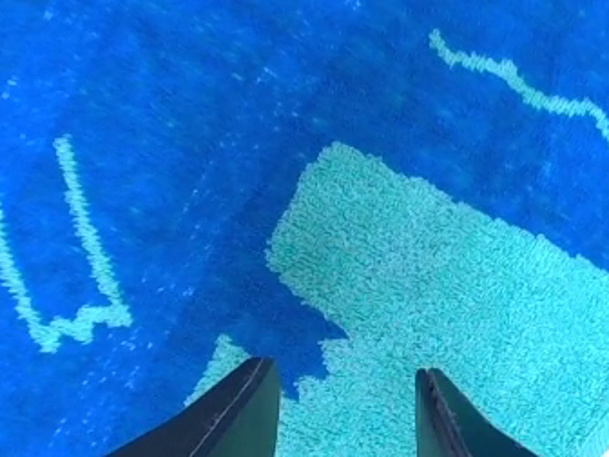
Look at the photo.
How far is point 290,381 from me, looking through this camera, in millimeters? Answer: Roughly 212 millimeters.
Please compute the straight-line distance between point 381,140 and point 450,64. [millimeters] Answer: 28 millimeters or so.
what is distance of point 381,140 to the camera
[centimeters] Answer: Around 20.1 centimeters.
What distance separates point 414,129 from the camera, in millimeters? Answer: Estimated at 201 millimeters.
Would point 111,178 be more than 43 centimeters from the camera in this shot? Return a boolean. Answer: false
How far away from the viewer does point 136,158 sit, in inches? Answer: It's about 7.8 inches away.
